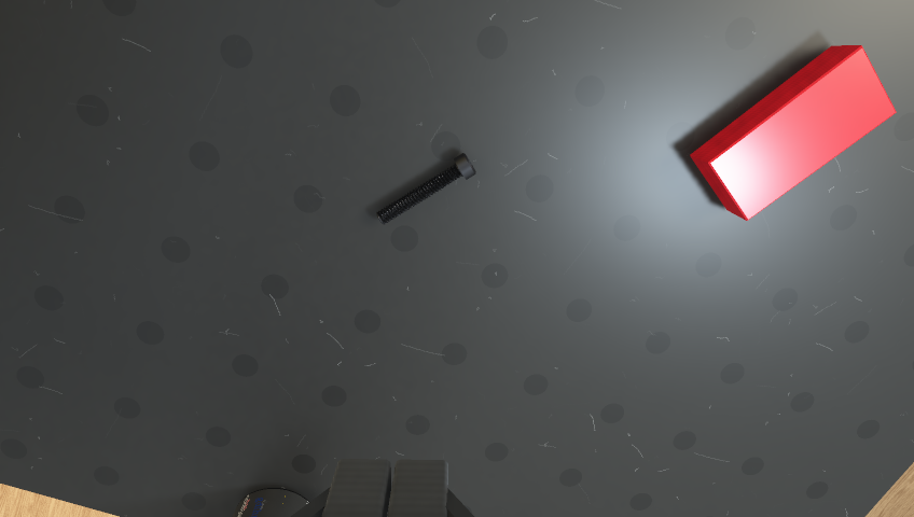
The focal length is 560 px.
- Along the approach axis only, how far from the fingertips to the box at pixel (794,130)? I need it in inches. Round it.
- 7 in
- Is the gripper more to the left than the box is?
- Yes
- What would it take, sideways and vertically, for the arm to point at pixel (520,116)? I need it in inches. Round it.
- 2 in right; 2 in up
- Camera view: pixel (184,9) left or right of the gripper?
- Left
